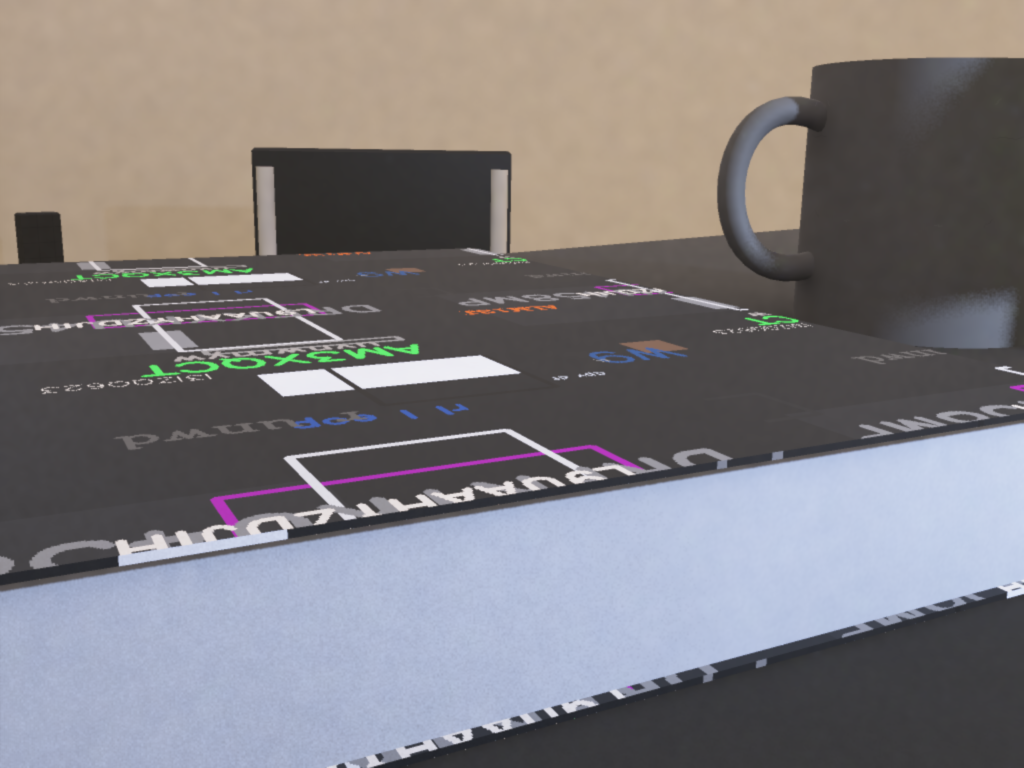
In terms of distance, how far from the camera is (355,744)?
109 mm

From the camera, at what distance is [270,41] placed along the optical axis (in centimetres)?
284.6

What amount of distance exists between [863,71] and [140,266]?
24.3 centimetres

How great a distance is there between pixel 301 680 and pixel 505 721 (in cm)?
2.6

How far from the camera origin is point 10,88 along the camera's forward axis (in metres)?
2.781

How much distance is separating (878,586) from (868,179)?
0.240 metres

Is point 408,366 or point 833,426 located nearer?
point 833,426

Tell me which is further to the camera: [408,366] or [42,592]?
[408,366]

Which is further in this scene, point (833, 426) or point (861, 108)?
point (861, 108)

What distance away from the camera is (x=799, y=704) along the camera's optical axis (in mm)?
124

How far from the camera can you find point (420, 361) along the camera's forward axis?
0.573ft

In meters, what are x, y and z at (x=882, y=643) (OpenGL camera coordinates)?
(0.051, -0.035, -0.140)

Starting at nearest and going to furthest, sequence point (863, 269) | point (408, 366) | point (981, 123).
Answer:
point (408, 366), point (981, 123), point (863, 269)

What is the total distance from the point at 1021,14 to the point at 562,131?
1462mm

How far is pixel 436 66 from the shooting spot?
2.923 metres

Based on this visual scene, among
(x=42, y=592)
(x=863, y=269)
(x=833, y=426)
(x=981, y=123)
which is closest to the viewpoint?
(x=42, y=592)

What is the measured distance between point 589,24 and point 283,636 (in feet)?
10.019

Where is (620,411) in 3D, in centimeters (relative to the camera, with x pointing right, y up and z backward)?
(1.5, -0.4, -14.4)

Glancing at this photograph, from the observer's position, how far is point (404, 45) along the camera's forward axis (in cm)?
289.8

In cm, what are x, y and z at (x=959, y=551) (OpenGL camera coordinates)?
(6.5, -2.5, -15.0)

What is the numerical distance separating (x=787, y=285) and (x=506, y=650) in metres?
0.417

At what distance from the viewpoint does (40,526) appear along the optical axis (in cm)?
9.8

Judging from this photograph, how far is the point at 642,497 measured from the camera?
0.395 ft
